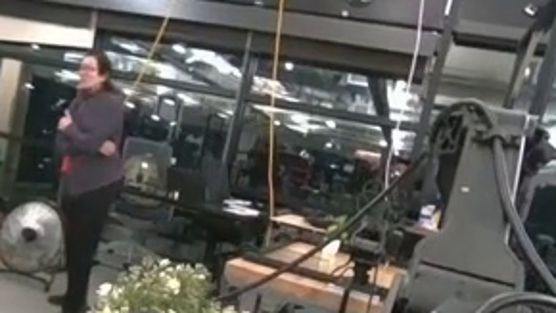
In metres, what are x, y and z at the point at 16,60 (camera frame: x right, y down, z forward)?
(-2.196, -0.818, 5.063)

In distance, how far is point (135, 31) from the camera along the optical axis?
497.3cm

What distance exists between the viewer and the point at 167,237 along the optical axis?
4216mm

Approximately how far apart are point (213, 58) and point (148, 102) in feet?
2.001

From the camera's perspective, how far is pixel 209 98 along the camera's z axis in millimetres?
4816

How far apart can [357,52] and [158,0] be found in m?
1.601

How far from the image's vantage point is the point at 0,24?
5133 mm

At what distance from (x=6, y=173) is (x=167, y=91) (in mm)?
1544

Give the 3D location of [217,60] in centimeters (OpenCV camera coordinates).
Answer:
(-47.6, -72.2, 484.0)

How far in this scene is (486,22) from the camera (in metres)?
4.476

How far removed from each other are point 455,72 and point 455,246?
4305 millimetres

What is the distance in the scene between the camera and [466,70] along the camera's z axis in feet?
14.739

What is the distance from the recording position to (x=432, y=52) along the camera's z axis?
454.7 centimetres

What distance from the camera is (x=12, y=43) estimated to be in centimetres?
509.7

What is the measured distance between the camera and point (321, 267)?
7.403 ft

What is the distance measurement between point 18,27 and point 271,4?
2134 millimetres

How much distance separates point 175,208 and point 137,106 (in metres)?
1.224

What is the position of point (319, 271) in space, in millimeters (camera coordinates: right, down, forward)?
(139, 403, 2192)
